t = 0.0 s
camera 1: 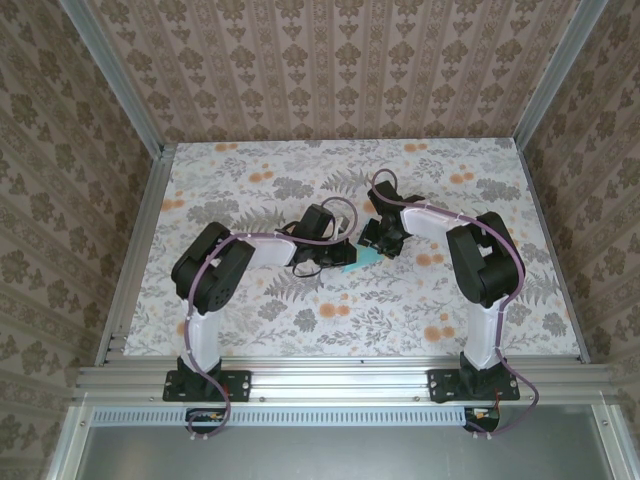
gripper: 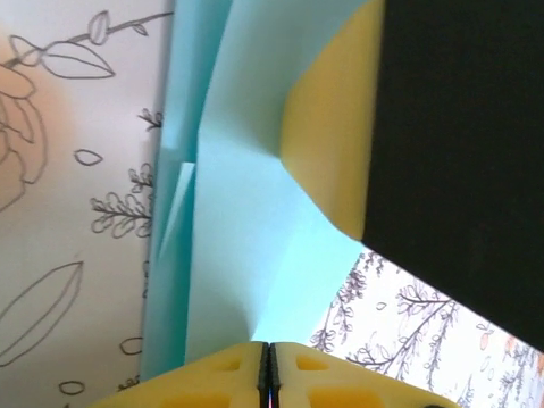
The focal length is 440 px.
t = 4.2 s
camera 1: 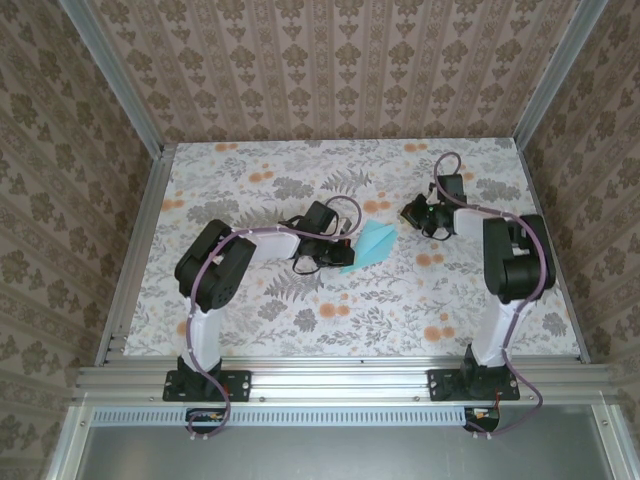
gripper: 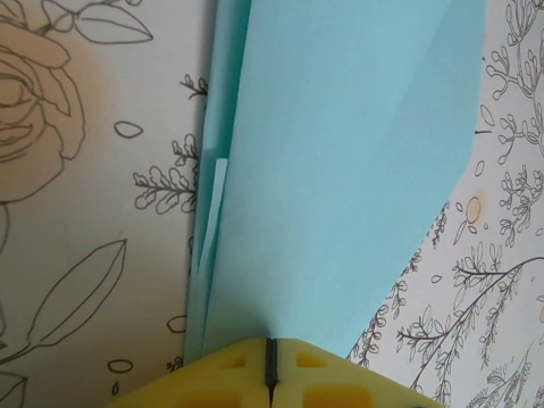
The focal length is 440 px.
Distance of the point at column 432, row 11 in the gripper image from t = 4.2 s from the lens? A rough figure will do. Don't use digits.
Twelve centimetres

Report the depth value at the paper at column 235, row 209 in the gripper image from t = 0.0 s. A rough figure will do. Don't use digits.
Ten centimetres

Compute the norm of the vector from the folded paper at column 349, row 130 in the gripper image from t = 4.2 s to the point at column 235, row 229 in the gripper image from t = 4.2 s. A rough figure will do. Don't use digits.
Four centimetres

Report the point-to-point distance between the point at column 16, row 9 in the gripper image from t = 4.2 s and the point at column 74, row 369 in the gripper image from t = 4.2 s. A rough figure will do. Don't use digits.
Six centimetres

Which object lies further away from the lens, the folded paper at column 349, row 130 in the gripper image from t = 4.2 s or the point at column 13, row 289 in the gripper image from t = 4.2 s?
The folded paper at column 349, row 130 in the gripper image from t = 4.2 s

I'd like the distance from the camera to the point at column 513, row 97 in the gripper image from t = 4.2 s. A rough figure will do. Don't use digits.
Sixteen centimetres

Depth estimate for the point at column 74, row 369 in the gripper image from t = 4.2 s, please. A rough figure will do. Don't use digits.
Seven centimetres

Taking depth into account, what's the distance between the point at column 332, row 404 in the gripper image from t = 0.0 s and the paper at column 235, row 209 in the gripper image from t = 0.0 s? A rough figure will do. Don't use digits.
Four centimetres

